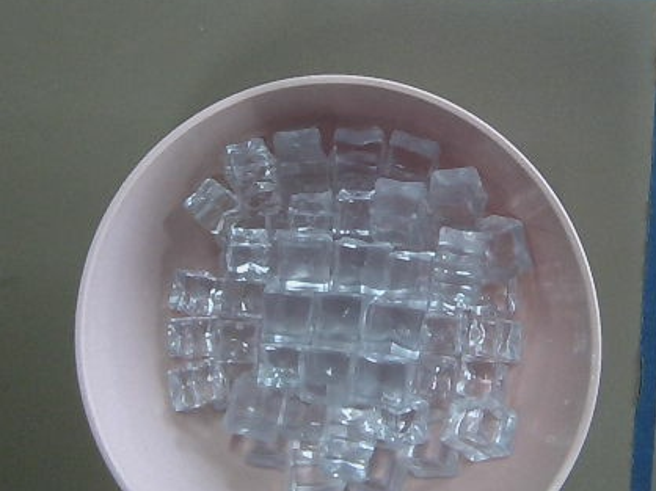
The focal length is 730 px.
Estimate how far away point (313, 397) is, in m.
0.32
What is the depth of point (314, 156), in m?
0.33
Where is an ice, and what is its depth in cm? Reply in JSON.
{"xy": [411, 157], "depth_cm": 32.9}
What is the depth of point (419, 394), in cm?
32.3
